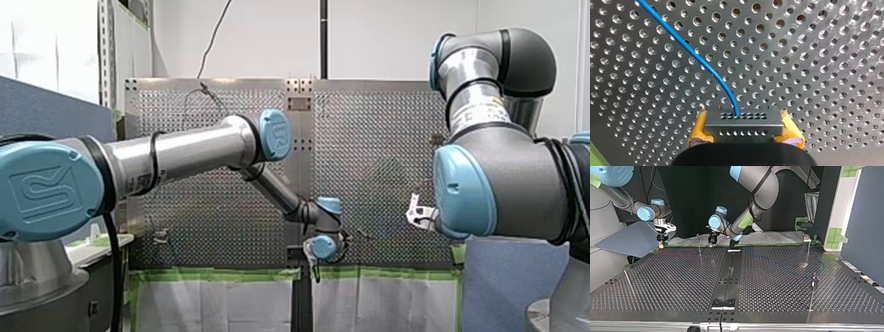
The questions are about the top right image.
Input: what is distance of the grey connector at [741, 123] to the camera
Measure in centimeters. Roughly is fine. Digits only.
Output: 12
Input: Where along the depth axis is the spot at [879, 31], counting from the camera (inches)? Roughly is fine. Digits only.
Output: 8
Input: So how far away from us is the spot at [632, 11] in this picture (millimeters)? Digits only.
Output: 223
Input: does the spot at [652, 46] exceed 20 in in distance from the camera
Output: nope
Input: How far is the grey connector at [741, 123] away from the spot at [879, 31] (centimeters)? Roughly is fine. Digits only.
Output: 18
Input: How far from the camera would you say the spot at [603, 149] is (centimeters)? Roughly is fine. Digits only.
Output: 34
